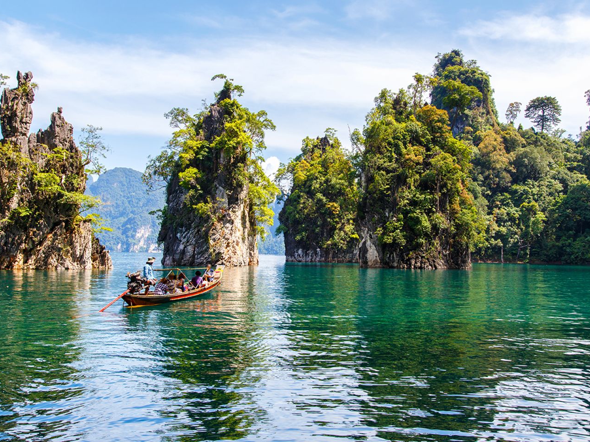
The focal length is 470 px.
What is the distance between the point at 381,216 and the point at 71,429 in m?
57.1

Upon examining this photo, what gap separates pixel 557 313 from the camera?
21.6 m

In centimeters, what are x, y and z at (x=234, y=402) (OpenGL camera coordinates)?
(-119, -359, -931)

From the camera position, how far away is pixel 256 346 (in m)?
14.3

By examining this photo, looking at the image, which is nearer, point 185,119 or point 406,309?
point 406,309

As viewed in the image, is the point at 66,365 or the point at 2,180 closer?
the point at 66,365

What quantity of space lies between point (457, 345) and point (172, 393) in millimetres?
8879

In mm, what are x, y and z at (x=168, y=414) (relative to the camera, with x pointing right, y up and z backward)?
(-2330, -3557, -8658)

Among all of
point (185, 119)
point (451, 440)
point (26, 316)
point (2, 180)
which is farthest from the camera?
point (185, 119)

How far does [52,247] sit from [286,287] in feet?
96.2

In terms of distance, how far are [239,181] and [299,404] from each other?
56.9 meters

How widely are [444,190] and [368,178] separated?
10061mm

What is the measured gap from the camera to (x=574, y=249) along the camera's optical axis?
78.1 m

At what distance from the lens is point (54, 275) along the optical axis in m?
42.4

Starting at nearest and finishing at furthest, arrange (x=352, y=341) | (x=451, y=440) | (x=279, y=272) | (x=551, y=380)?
(x=451, y=440)
(x=551, y=380)
(x=352, y=341)
(x=279, y=272)

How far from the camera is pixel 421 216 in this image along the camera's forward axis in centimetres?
5784

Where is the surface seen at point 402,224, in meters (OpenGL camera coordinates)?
(13.64, -0.49, -59.63)

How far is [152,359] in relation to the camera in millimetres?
12805

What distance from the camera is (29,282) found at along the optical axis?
33.9 m

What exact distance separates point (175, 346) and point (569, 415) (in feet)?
34.1

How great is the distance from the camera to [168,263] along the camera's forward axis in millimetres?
68636

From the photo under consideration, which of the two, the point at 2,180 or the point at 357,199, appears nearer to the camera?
the point at 2,180

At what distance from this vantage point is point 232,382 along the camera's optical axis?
10.6 m
